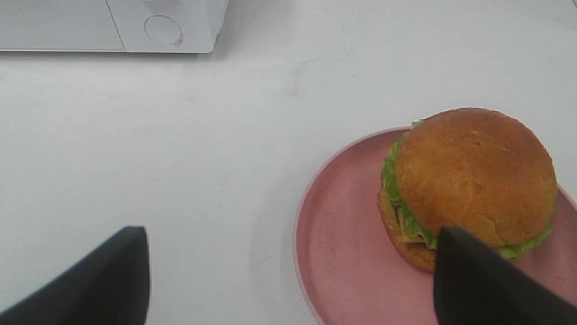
| fingers-to-pink round plate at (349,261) vertical offset, tool frame (meters) | down: 0.151 |
| TCP approach distance the pink round plate (meters) | 0.211 |
| the burger lateral side relative to the gripper | right |
| estimated depth of the burger (meters) | 0.304 |
| L/R of the pink round plate w.r.t. gripper | right |
